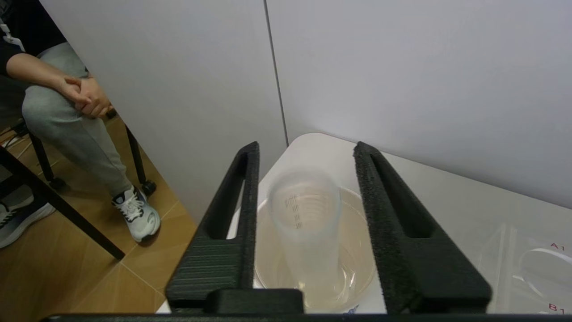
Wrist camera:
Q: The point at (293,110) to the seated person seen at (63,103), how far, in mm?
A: roughly 893 millimeters
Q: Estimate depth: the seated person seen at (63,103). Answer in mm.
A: That's 897 millimeters.
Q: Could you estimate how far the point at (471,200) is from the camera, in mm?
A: That's 260 millimeters.
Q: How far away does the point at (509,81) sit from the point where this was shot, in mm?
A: 208 millimeters or so.
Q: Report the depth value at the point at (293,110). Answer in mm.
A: That's 360 millimeters.
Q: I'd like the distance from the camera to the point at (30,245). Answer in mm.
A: It's about 1305 millimeters away.
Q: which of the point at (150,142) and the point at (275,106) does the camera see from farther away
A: The farther one is the point at (150,142).
